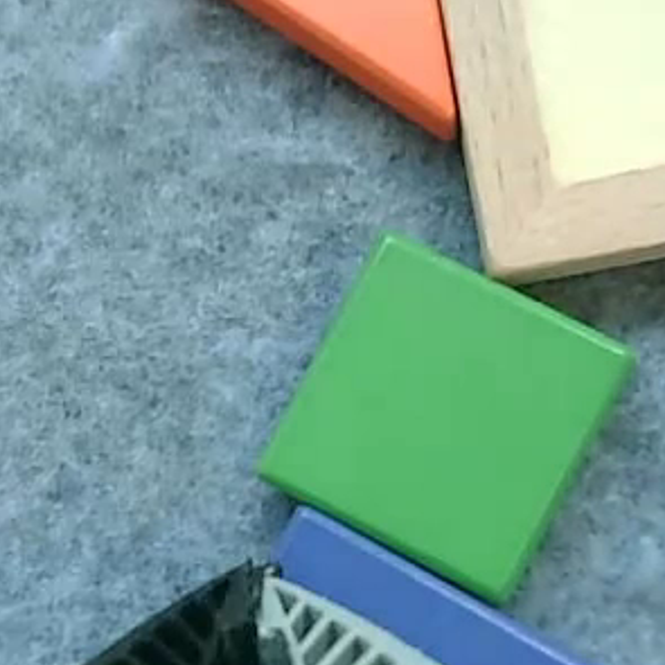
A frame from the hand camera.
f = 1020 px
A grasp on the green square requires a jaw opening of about 3 cm.
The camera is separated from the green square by 13 cm.
